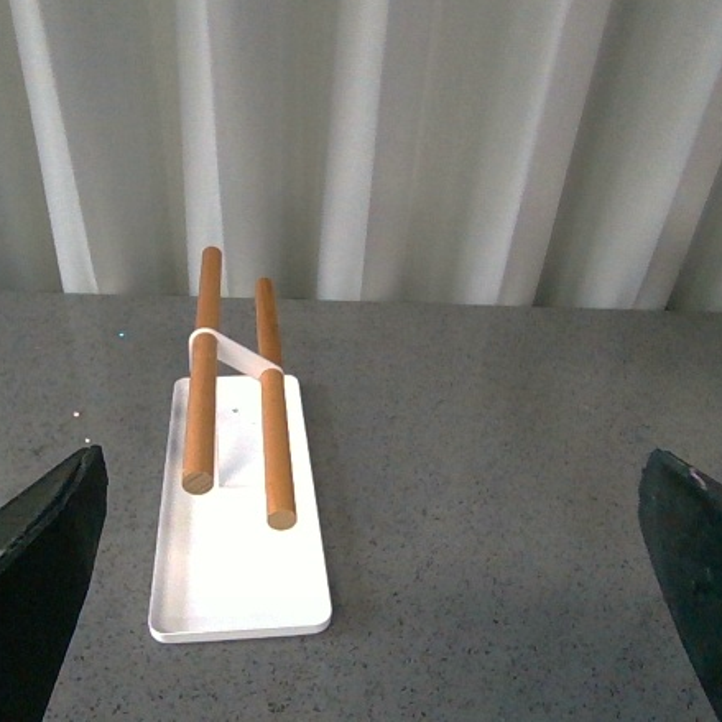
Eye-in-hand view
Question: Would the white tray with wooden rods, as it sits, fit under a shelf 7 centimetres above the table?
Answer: no

